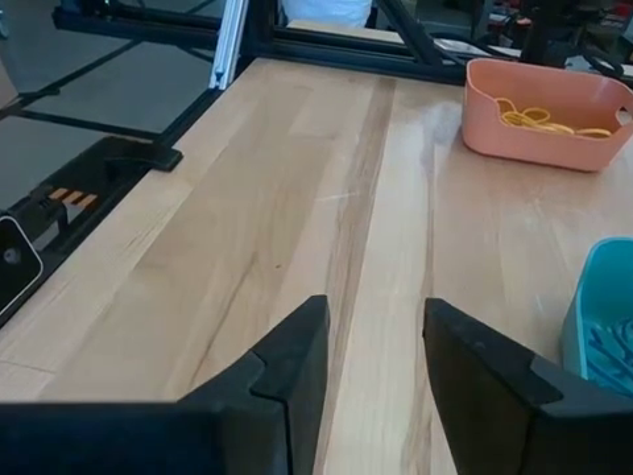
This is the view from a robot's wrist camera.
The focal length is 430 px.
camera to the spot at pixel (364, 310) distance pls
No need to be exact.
25 centimetres

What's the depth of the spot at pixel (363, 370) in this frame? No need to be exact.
23 centimetres

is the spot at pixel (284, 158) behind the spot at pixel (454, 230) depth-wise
yes

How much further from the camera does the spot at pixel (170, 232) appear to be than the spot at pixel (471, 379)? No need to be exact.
22 centimetres

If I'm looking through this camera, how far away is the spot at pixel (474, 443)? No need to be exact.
7 centimetres

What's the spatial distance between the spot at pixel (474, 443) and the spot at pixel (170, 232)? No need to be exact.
26 centimetres

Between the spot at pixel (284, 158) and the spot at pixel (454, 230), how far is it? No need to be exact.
16 centimetres

